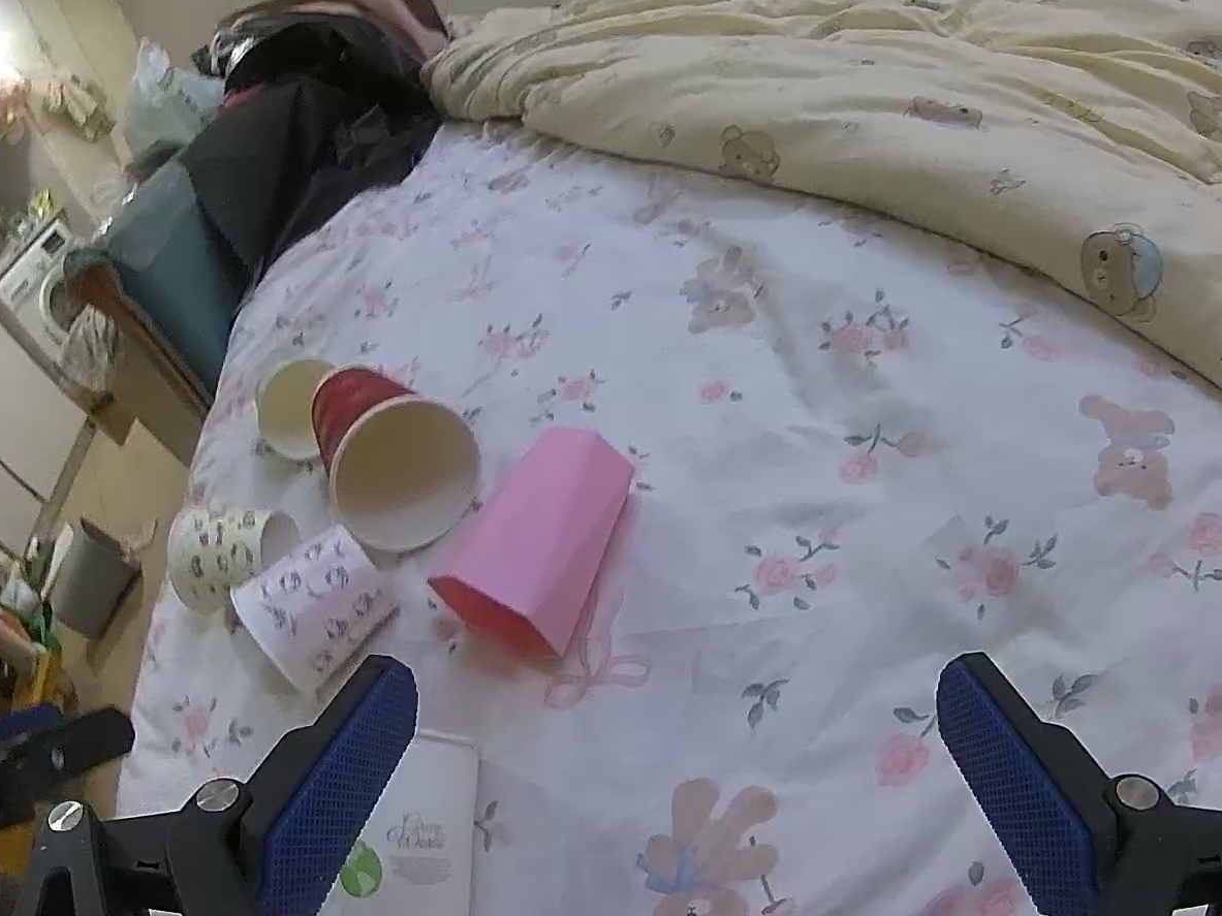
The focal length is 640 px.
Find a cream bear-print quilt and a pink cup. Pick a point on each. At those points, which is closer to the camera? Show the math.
Cream bear-print quilt: at (750, 904), depth ≈ 19.1 cm
Pink cup: at (521, 573), depth ≈ 24.9 cm
Depths: 19.1 < 24.9
Closer: cream bear-print quilt
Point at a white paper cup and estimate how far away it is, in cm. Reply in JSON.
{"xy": [216, 549], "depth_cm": 30.0}
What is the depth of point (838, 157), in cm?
38.5
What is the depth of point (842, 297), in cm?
35.6
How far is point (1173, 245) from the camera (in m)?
0.24
